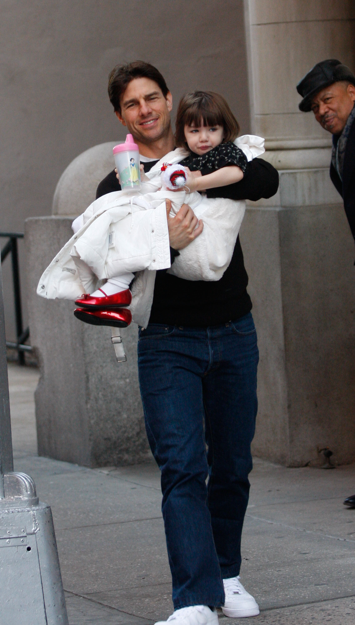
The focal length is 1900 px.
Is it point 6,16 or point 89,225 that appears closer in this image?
point 89,225

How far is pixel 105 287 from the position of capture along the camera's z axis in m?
6.32

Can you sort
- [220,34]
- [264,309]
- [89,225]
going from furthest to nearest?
[220,34] → [264,309] → [89,225]

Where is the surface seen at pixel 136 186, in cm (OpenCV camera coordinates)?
(-14, -42, 635)

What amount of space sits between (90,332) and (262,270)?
3.63ft

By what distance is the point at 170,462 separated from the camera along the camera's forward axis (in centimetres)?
638

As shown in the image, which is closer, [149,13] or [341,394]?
[341,394]

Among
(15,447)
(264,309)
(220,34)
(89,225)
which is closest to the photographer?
(89,225)

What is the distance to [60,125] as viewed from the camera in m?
19.3

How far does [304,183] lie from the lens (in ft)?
36.0

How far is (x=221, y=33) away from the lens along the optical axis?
18.6 m

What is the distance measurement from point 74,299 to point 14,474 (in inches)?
38.4

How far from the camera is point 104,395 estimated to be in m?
11.5

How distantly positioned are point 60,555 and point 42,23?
35.4 feet

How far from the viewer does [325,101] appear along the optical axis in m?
9.34

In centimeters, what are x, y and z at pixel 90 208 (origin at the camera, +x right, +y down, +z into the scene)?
(-30, -36, 653)

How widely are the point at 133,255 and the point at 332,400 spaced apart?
5187 mm

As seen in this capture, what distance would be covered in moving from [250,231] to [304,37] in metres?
1.19

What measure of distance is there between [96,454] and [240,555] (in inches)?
173

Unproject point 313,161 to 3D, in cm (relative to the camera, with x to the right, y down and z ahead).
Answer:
(80, -88, 1110)

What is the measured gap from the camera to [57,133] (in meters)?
19.3

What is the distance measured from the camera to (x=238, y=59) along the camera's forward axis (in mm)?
18484

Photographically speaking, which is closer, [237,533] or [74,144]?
[237,533]
